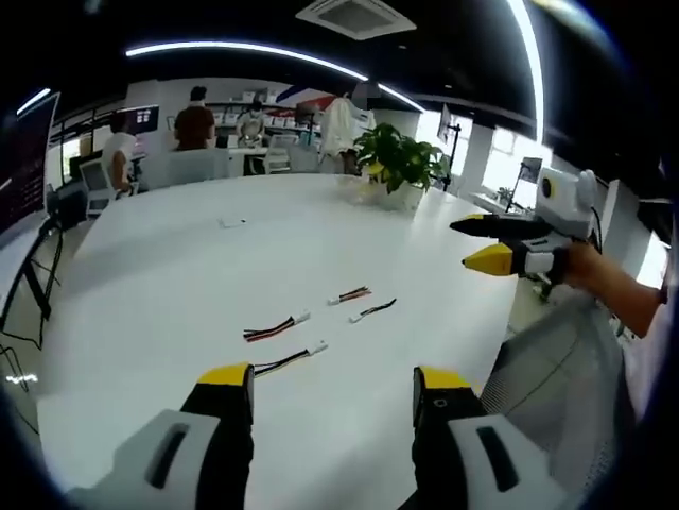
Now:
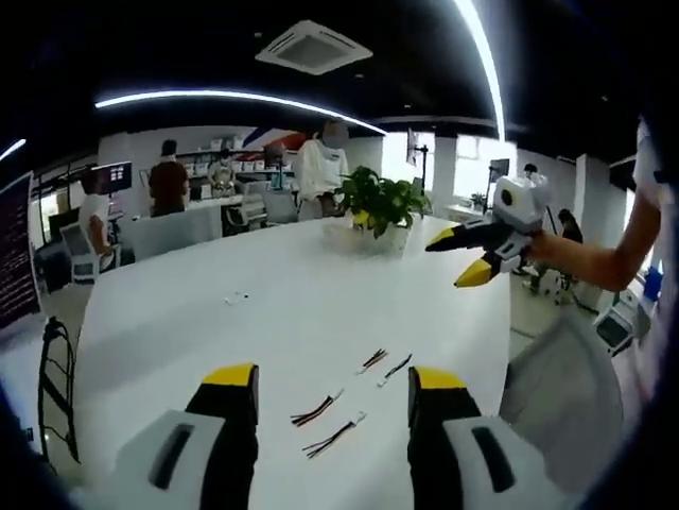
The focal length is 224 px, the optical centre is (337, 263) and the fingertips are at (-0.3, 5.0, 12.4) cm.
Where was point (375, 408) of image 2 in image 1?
[340, 342]
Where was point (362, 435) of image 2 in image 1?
[317, 365]
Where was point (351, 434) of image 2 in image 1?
[304, 361]
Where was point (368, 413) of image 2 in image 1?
[330, 346]
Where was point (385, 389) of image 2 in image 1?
[358, 326]
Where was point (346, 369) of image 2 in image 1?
[318, 297]
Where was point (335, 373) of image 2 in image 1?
[307, 299]
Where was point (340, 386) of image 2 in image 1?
[307, 310]
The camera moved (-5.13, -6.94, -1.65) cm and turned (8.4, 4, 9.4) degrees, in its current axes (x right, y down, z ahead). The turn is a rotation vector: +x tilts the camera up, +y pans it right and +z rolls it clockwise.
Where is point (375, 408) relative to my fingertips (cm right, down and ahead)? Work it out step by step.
In image 1: (340, 342)
Lens distortion: too large to triangulate
Depth ≈ 27.0 cm
Right of the camera ≈ 5.4 cm
Down from the camera ≈ 20.8 cm
Offset = (right, down, depth) − fingertips = (5.4, 20.8, 27.0) − (-0.3, 5.0, 12.4) = (5.7, 15.8, 14.6) cm
Is that point where the fingertips would close? no
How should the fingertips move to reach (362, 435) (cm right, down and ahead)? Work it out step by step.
In image 1: (317, 365)
Lens distortion: too large to triangulate
Depth ≈ 22.8 cm
Right of the camera ≈ 3.2 cm
Down from the camera ≈ 22.3 cm
Offset = (right, down, depth) − fingertips = (3.2, 22.3, 22.8) − (-0.3, 5.0, 12.4) = (3.5, 17.3, 10.4) cm
Is that point where the fingertips would close? no
